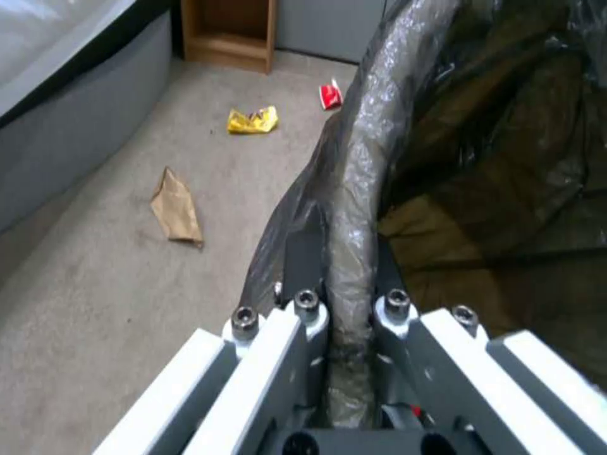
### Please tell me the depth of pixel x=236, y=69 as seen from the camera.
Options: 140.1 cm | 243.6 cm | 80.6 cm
140.1 cm

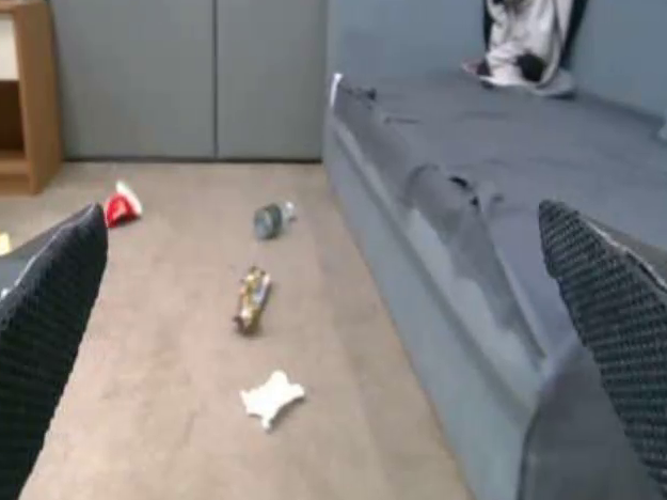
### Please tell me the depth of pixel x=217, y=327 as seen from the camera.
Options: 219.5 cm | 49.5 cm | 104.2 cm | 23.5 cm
104.2 cm

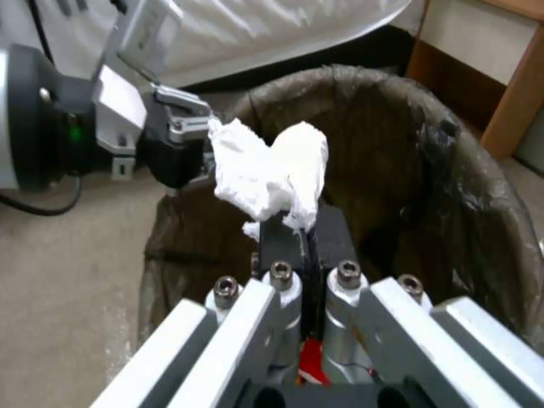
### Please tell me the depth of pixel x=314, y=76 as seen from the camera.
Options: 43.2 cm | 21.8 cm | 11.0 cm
21.8 cm

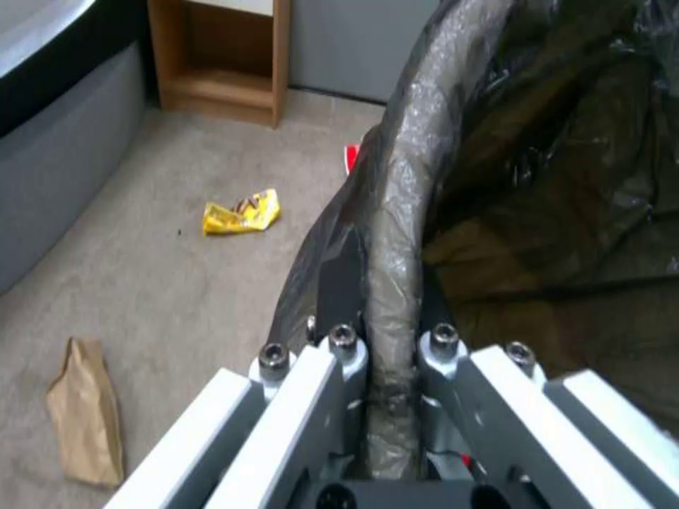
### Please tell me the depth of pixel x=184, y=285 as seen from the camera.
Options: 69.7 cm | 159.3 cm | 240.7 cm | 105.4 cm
69.7 cm

